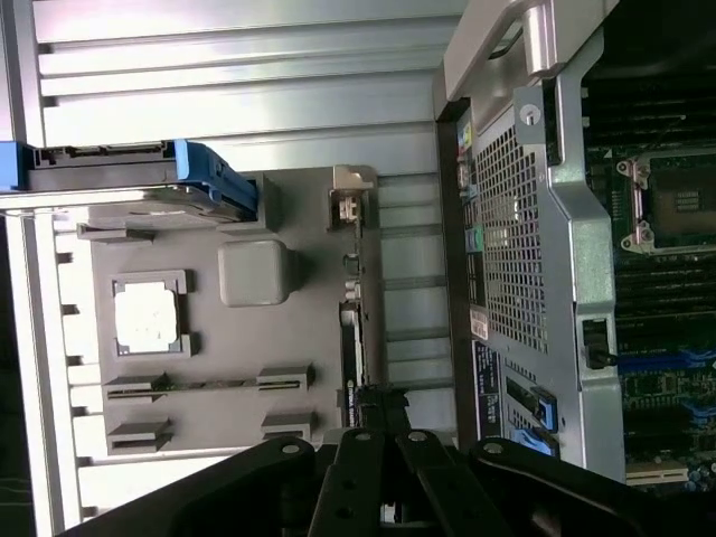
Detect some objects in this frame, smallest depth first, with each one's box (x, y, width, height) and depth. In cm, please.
1. gray square block: [218, 239, 75, 69], 19.2 cm
2. metal server chassis: [433, 0, 191, 480], 25.5 cm
3. green computer motherboard: [584, 81, 132, 413], 31.8 cm
4. gray fixture plate: [92, 168, 262, 283], 33.3 cm
5. metal server chassis: [0, 0, 464, 535], 33.4 cm

